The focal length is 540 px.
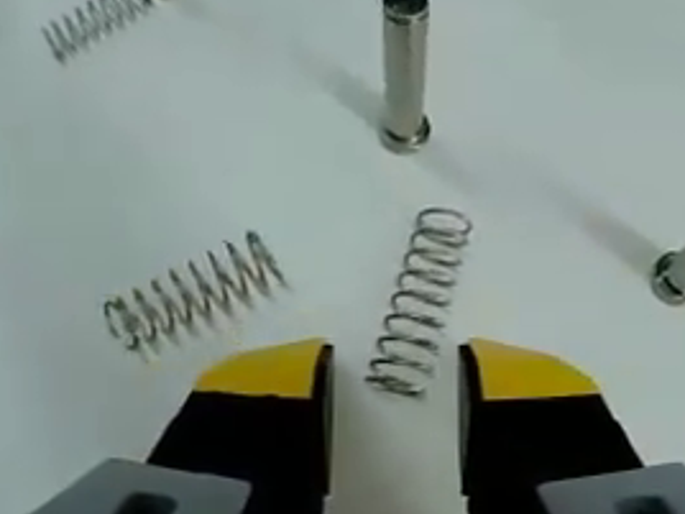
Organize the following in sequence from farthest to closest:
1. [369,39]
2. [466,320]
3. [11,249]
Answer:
[369,39] → [11,249] → [466,320]

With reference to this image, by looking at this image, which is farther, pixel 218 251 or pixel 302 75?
pixel 302 75

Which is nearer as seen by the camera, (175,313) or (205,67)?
(175,313)

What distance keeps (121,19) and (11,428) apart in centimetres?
17.3

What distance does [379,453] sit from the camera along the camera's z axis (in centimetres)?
13.5

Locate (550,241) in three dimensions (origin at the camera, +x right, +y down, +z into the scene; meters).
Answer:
(0.061, -0.003, 0.152)

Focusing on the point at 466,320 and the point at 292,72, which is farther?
the point at 292,72

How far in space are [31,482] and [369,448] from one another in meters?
0.101

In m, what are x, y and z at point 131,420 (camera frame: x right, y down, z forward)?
(-0.059, 0.050, 0.143)

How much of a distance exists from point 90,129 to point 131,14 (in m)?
0.063

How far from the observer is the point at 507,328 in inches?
5.68

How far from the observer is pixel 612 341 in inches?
5.45

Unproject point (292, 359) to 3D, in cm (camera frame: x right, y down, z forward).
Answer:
(-1.0, 2.1, 10.8)

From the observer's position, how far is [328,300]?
6.00 inches

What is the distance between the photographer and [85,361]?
15.0 centimetres

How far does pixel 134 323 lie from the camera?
0.154m

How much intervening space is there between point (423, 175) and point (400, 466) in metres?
0.087

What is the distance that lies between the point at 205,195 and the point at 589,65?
0.144 metres

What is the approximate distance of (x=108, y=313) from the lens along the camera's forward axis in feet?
0.511

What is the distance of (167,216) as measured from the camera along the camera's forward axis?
0.550 ft

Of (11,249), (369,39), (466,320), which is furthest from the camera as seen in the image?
(369,39)

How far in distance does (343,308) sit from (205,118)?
8.4cm

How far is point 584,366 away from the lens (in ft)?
0.451
